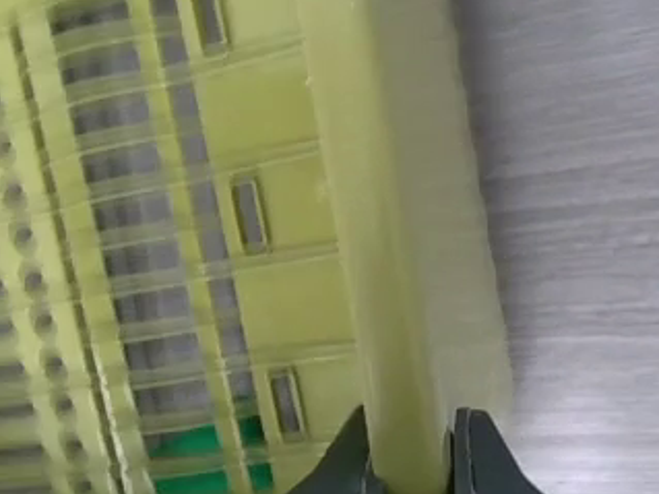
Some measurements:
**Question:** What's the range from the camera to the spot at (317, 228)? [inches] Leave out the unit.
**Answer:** 10.0

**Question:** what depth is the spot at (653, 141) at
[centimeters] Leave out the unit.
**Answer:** 24.3

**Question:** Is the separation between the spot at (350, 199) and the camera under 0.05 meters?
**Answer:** No

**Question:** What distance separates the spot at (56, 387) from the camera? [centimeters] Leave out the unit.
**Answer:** 29.7

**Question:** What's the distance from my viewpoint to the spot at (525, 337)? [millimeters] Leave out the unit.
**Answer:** 261

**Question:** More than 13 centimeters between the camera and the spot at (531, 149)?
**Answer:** Yes

